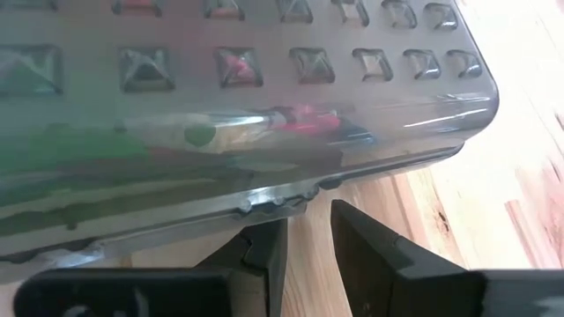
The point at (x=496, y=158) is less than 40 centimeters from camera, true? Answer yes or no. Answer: Yes.
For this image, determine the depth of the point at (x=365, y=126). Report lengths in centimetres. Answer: 8.8 centimeters.
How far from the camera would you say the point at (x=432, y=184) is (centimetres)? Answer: Roughly 15.8 centimeters.
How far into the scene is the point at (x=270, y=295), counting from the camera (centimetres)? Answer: 6.4 centimeters, roughly.
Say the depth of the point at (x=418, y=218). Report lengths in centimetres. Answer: Roughly 14.7 centimeters.
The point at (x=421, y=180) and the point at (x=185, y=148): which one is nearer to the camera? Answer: Should be the point at (x=185, y=148).
